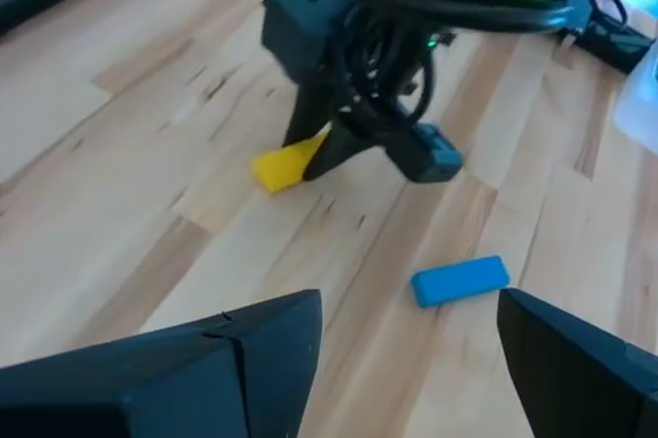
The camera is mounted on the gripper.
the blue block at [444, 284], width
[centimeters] 2.5cm
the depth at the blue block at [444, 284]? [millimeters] 320mm
